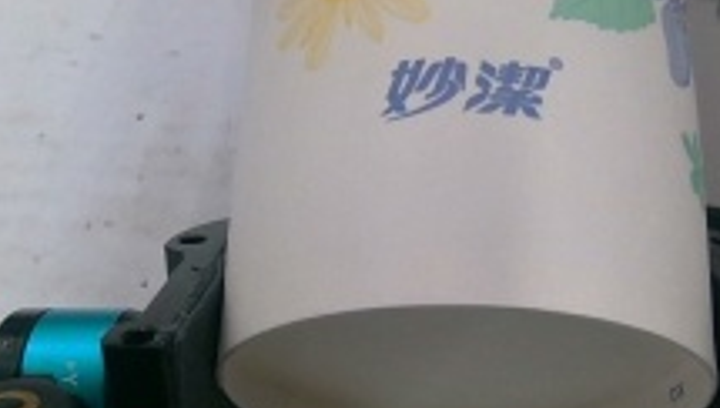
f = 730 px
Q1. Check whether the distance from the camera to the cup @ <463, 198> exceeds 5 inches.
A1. nope

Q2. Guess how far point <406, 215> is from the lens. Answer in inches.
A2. 2.5 inches

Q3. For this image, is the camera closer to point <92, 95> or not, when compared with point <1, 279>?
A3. nope

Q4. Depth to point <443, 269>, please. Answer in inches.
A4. 2.4 inches

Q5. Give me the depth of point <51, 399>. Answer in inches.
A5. 2.7 inches

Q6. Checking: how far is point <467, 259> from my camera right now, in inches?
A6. 2.4 inches

